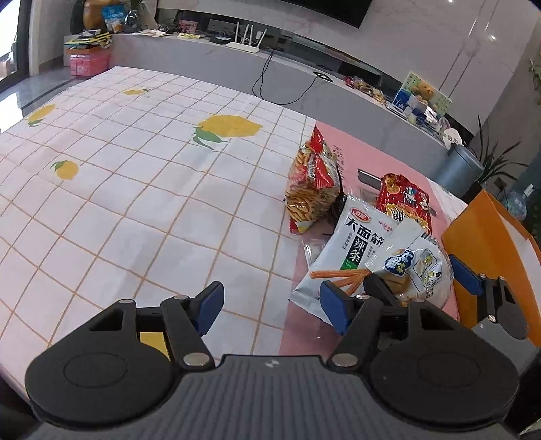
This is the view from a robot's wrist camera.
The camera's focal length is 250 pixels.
Q1. What distance is the surface at (463, 103) from the camera at in inches? Just the number.
A1. 48.8

Q2. Would the surface at (348, 347) be farther from the viewpoint than the surface at (286, 36)? (Y/N)
A2. N

Q3. How far away does the surface at (85, 208) sit from the point where this was shot in inches? Just the number.
A3. 7.6

Q4. Measure the surface at (85, 208) to the surface at (348, 347), straight line. (in inches) Just the number.
A4. 9.6

Q5. How far is the surface at (345, 135) from where the picture was taken in inches? Just the number.
A5. 19.0

